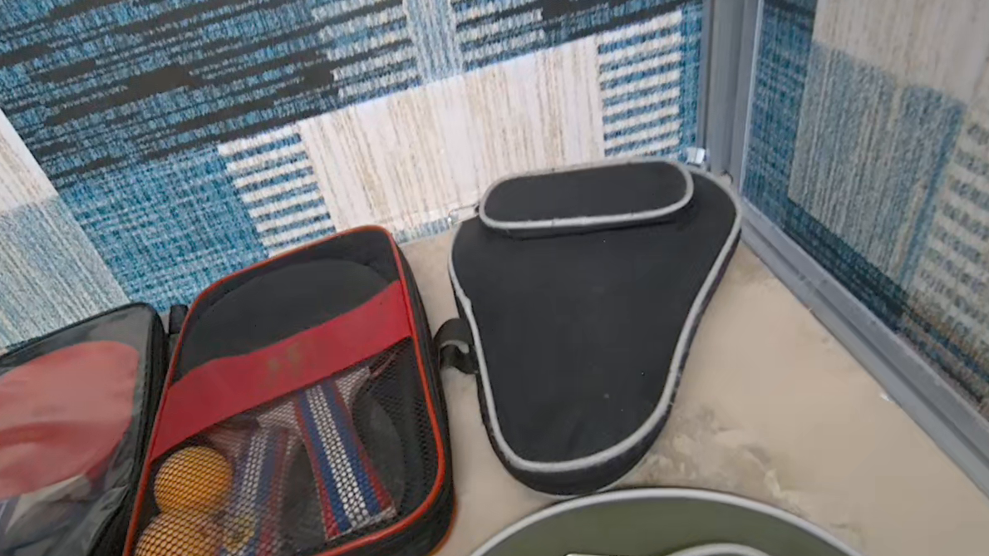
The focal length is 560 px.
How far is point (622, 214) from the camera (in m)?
0.37
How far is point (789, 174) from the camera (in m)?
0.43
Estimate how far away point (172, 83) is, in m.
0.44
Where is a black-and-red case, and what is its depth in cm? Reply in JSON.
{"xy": [296, 492], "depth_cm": 28.8}
